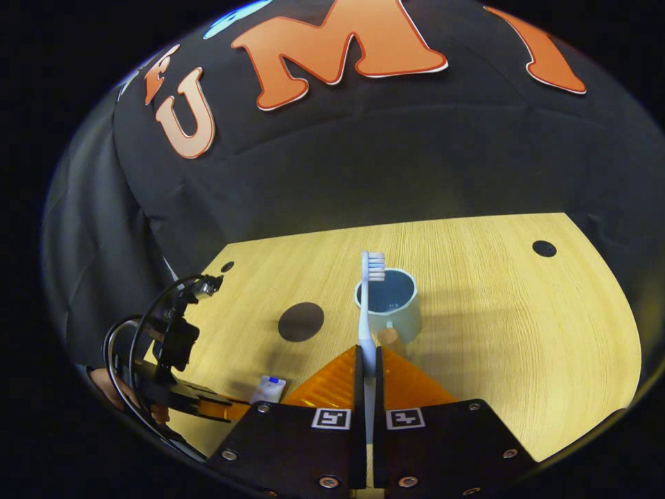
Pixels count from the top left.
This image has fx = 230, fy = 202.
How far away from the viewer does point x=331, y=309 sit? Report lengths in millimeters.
Approximately 352 mm
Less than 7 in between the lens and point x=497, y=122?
No
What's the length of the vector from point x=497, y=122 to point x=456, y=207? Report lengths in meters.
Approximately 0.261 m
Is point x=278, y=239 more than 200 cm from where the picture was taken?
No
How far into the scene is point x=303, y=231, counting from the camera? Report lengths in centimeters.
Approximately 67.9 cm
